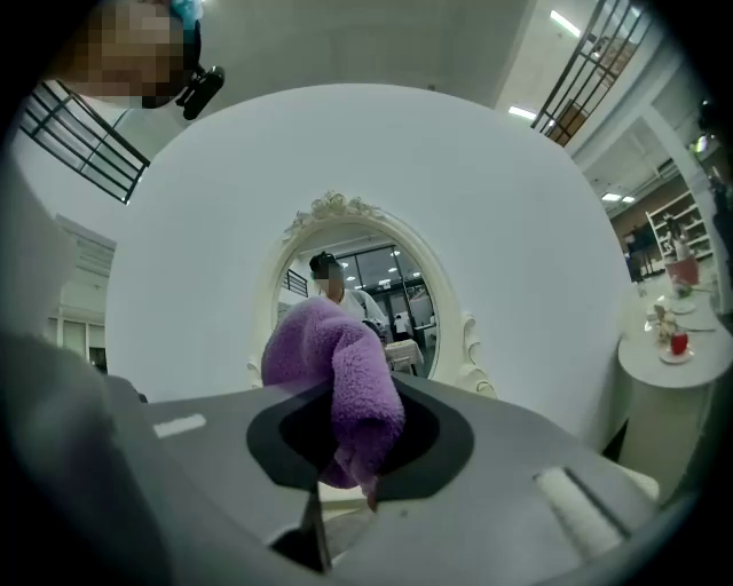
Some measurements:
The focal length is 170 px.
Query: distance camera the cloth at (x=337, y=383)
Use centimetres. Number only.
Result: 7.9
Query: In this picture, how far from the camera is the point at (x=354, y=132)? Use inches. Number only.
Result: 22.5
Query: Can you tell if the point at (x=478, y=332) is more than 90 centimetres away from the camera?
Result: No
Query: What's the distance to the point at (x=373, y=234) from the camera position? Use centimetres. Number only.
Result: 50.4
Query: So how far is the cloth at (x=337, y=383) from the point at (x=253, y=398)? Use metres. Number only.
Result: 0.040
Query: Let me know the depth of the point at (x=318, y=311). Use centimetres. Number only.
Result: 10.7
